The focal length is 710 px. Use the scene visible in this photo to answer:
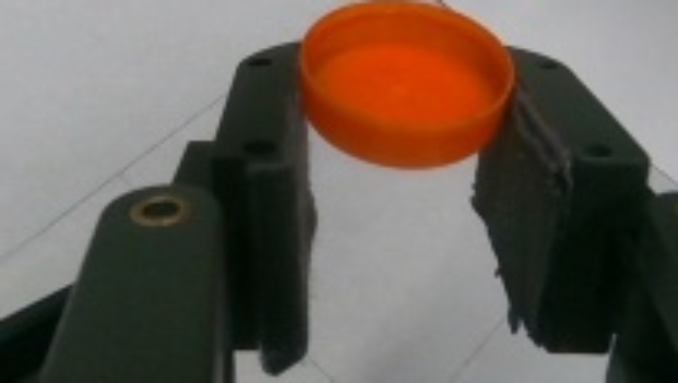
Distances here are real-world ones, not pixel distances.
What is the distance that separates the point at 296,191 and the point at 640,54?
15.4 cm

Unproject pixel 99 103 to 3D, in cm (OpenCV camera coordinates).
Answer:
(-6.3, -2.3, 18.8)

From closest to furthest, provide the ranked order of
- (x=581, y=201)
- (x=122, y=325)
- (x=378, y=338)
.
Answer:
(x=122, y=325) → (x=581, y=201) → (x=378, y=338)

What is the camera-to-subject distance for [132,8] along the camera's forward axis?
206 millimetres

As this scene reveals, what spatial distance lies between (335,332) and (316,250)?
0.021m

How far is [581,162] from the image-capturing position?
0.082m

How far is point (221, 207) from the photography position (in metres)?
0.082

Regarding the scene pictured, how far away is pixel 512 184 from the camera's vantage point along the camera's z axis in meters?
0.100

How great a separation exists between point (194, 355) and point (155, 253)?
0.61 inches

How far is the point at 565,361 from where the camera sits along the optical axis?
0.509 feet

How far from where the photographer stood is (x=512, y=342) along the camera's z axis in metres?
0.157

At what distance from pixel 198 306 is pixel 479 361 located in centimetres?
10.3

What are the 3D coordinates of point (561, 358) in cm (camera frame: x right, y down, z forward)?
(4.9, 3.6, 15.6)

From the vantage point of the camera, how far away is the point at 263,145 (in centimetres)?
8.5

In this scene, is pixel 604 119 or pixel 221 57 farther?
pixel 221 57

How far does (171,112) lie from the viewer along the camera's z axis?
18.7cm

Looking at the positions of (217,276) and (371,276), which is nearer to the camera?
(217,276)
